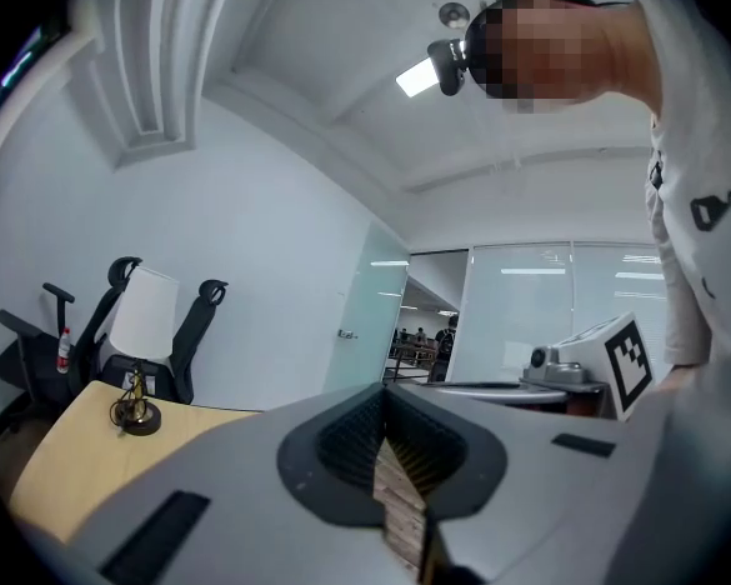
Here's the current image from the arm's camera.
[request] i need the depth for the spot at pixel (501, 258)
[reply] 1.71 meters.
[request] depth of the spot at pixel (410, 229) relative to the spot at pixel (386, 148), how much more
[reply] 0.57 meters.
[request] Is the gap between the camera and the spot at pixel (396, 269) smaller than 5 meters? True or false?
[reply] True.
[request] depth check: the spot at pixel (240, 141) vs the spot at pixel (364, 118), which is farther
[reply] The spot at pixel (364, 118).
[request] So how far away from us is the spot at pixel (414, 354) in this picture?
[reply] 3.35 meters.
